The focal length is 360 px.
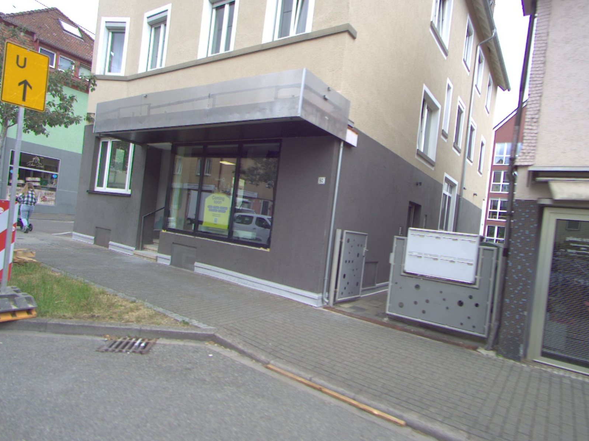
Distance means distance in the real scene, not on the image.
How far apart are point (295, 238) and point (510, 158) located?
3758mm

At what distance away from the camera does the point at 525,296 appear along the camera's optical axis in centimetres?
463

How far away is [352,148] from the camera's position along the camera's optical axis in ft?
23.1

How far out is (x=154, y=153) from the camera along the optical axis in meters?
10.3

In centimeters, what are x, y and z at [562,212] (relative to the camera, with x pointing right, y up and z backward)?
(361, 10, -472)

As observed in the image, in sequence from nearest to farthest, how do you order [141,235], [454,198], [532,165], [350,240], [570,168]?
[570,168] < [532,165] < [350,240] < [141,235] < [454,198]

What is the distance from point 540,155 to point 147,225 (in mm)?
9275

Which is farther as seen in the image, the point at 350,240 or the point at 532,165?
the point at 350,240

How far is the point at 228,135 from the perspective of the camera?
771cm

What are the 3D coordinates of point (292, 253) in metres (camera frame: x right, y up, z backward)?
(-0.04, -0.60, -6.90)

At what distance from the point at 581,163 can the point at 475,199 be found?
13.8 m

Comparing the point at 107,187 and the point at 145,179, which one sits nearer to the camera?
the point at 145,179

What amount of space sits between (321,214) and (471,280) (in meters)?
2.70

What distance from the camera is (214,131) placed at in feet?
24.5

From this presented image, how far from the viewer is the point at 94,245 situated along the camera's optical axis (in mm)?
11419

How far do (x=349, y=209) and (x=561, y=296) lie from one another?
432 centimetres

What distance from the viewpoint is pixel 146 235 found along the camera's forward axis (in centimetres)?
1025

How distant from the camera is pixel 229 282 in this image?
7.73 m

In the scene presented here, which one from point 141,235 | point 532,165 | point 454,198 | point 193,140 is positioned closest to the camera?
point 532,165

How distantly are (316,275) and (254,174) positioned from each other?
6151 millimetres

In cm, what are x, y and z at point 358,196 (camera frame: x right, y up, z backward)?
(130, 48, -737)

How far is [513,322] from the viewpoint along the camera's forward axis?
4695 millimetres

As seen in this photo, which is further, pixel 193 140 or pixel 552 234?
pixel 193 140
